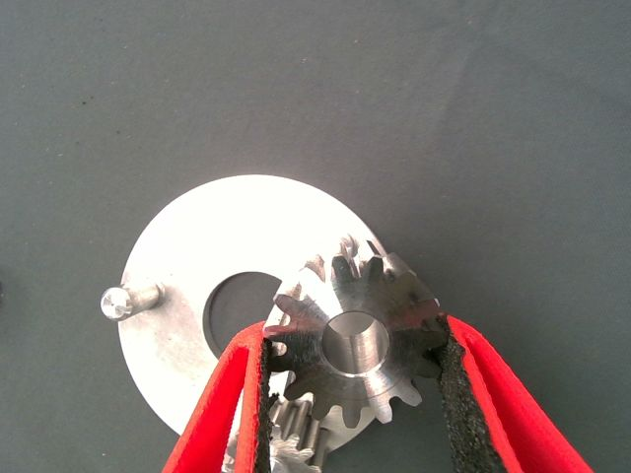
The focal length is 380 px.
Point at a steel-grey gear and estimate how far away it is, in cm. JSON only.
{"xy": [360, 340], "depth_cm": 8.8}
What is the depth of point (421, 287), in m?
0.087
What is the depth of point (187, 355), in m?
0.178
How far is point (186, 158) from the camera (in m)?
0.176
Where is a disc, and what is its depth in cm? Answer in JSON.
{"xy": [178, 246], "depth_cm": 17.5}
